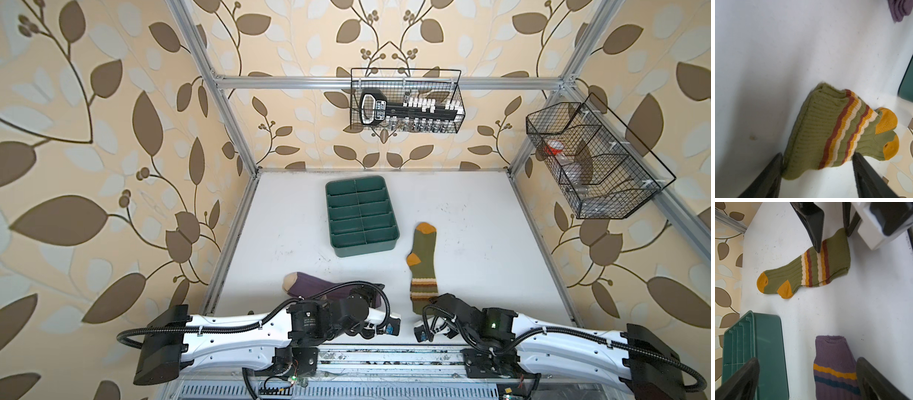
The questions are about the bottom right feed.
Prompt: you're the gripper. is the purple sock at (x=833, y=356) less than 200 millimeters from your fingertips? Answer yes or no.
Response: yes

